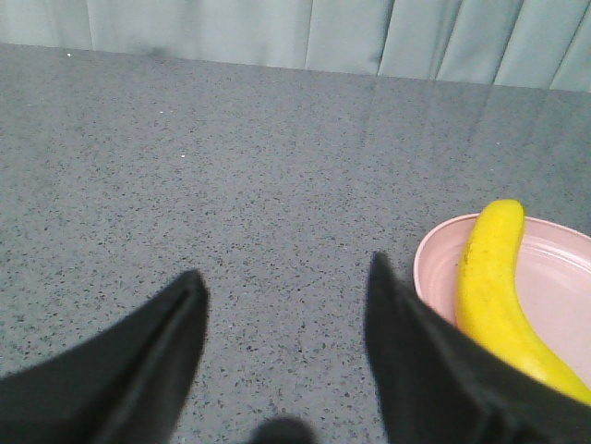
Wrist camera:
Which has the larger depth value, the spot at <71, 372> or the spot at <35, 44>?
A) the spot at <71, 372> B) the spot at <35, 44>

B

Farther one, the spot at <160, 23> or the spot at <70, 382>?
A) the spot at <160, 23> B) the spot at <70, 382>

A

From the viewpoint of this shot, is the spot at <452, 32> under 330 millimetres away?
A) No B) Yes

A

So how far away from us is the spot at <485, 408> in this picture?
A) 67 millimetres B) 48 millimetres

A

Quick one: depth of the spot at <125, 117>?
A) 532 millimetres B) 1137 millimetres

A

